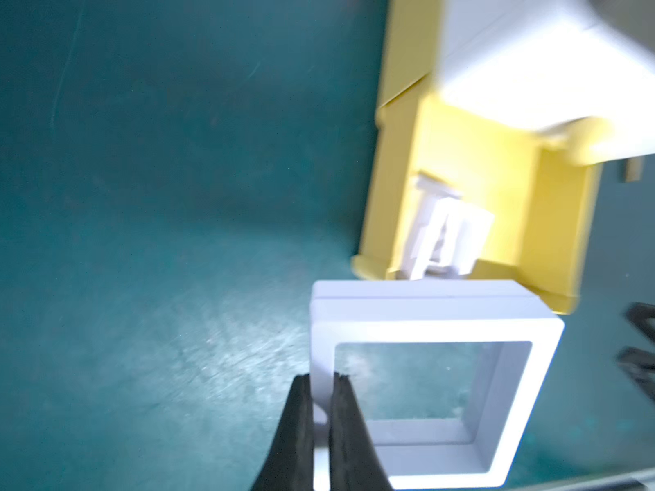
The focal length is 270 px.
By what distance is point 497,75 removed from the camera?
144 mm

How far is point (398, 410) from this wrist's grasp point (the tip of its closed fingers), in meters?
0.20

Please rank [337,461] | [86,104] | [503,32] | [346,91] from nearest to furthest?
[337,461], [503,32], [86,104], [346,91]

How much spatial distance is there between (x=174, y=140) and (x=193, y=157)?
0.01m

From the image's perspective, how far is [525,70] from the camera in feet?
0.45

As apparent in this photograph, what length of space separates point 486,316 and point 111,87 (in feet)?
0.76

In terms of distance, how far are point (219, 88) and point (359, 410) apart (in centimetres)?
20.3

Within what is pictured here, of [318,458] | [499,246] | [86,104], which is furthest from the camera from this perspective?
[499,246]

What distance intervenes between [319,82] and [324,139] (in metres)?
0.04

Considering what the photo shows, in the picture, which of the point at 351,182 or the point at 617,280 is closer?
the point at 351,182

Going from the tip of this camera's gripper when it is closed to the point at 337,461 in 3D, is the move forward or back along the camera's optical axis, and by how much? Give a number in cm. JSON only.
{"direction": "back", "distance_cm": 2.9}

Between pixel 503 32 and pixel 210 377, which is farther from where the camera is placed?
pixel 210 377

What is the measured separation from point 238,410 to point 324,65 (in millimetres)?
257

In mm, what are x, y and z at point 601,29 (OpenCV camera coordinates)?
(110, -81, 109)

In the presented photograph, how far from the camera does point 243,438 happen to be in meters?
0.21

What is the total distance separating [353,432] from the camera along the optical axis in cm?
6.9

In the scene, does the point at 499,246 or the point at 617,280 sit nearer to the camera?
the point at 499,246

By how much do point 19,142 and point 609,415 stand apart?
64.6cm

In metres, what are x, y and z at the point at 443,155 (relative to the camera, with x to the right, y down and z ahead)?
(0.106, -0.078, 0.252)

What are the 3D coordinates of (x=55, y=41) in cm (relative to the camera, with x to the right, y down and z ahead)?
(-16.3, -11.4, 16.0)

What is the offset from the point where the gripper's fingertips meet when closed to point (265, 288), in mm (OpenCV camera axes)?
(-46, -18, 113)

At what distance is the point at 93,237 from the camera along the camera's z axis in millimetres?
173

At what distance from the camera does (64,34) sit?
0.527 feet

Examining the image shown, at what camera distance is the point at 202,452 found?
203 millimetres

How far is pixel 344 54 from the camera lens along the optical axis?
21.9 centimetres

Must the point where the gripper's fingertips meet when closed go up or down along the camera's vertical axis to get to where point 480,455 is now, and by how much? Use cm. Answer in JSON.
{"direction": "down", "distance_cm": 2.5}

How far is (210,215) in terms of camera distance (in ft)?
0.64
